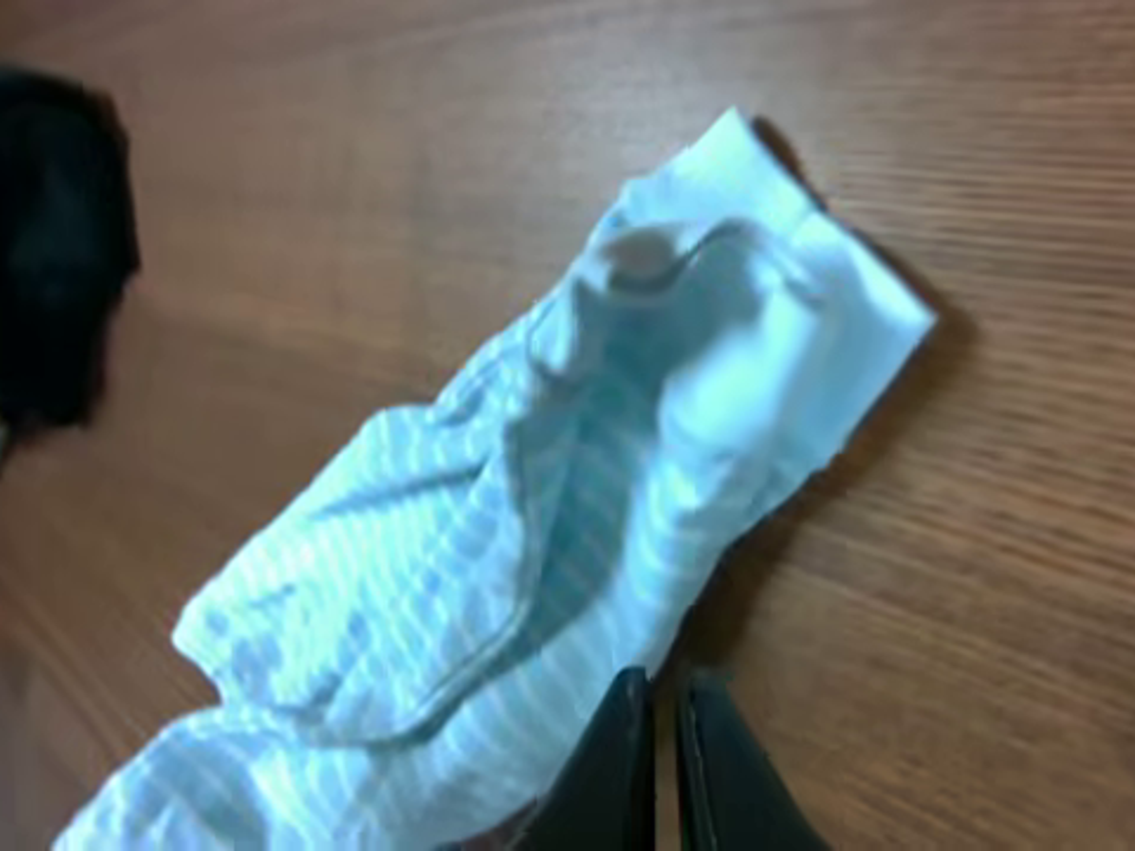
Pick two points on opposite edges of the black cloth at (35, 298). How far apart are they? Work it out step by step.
Real size ~ 16.7 cm
Edges: (35, 74), (35, 426)
Apparent size = 426 - 74 = 352 px
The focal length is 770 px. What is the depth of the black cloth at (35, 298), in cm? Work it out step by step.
Depth = focal length * real size / apparent size = 770 * 16.7 / 352 = 36.5 cm
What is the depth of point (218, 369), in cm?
30.6
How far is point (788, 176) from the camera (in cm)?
16.3
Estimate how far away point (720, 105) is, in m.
0.174
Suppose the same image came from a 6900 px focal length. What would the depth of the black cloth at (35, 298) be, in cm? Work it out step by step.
Depth = focal length * real size / apparent size = 6900 * 16.7 / 352 = 327.4 cm
